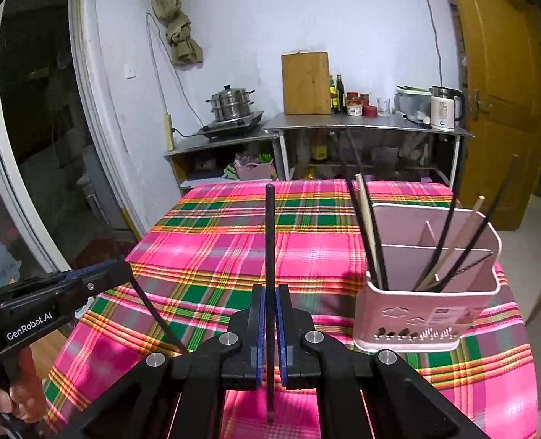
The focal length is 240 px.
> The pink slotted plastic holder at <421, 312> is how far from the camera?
176 millimeters
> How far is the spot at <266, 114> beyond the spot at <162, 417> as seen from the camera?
1550 millimeters
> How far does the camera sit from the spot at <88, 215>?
2460 millimeters
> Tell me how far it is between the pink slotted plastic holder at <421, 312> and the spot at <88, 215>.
3456 millimeters
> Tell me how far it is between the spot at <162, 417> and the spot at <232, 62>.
1832 millimeters
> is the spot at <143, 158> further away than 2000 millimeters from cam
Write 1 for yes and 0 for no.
0
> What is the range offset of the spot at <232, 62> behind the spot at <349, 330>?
1150 millimeters
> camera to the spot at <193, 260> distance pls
418 millimeters
